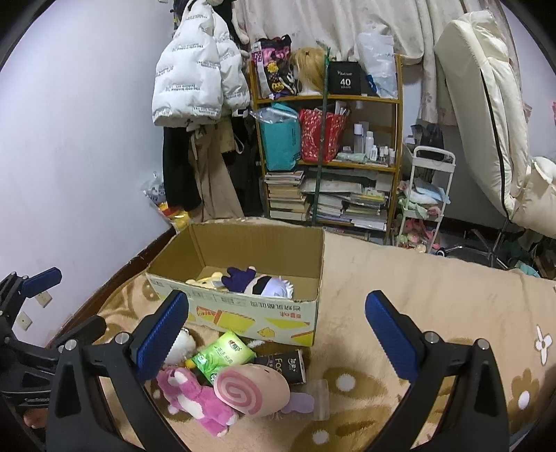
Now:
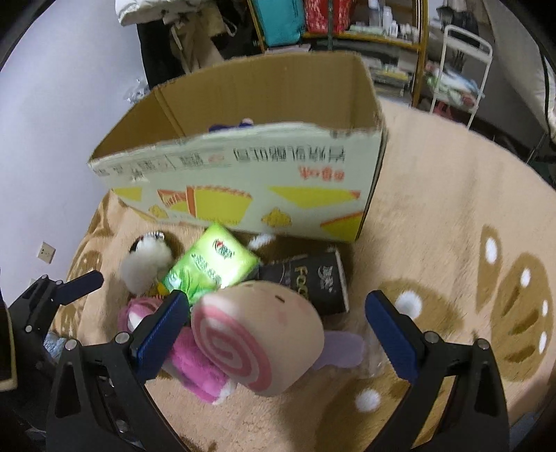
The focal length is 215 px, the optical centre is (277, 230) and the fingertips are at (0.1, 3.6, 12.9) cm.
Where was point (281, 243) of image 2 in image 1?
[268, 345]
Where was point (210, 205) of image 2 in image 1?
[228, 320]
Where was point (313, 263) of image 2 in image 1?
[285, 356]
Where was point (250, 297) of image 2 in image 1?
[251, 369]
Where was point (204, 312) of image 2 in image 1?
[226, 374]
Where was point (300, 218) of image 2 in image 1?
[279, 333]
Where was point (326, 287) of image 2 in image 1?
[292, 369]
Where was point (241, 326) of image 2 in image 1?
[249, 379]
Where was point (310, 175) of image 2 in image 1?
[285, 315]
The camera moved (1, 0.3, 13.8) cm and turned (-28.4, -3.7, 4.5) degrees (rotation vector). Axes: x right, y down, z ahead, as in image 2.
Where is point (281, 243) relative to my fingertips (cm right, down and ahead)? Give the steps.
Match in image 1: (268, 345)
Lens distortion: too large to triangulate
Depth: about 19.2 cm
Right of the camera = (x - centre x) * depth / focal length = (281 - 277) * 19.2 / 215 = 0.4 cm
Down from the camera = (y - centre y) * depth / focal length = (243 - 230) * 19.2 / 215 = 1.2 cm
From the fingertips = (right, down, depth) - fingertips = (0.4, 1.2, 19.2) - (0.1, 3.6, 12.9) = (0.3, -2.4, 6.3) cm
Would closing now pinch that exact spot? no
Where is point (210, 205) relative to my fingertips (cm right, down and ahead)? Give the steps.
Match in image 1: (228, 320)
Lens distortion: small
Without the rotation = (228, 320) rotated by (28.4, 3.7, -4.5) degrees = (248, 211)
Parallax in x = 248 - 210 = 38 px
Pixels from centre = 248 - 277 = -29 px
Depth = (focal length * move right - pixels from centre * move ahead) / parallax = (215 * 1 - (-29) * 13.8) / 38 = (215 - (-400.2)) / 38 = 615.2 / 38 = 16.2 cm
Right of the camera: about -5.2 cm
Down from the camera: about -2.0 cm
From the fingertips = (right, down, depth) - fingertips = (-5.2, -2.0, 16.2) - (0.1, 3.6, 12.9) = (-5.3, -5.6, 3.3) cm
Would closing now pinch that exact spot? no
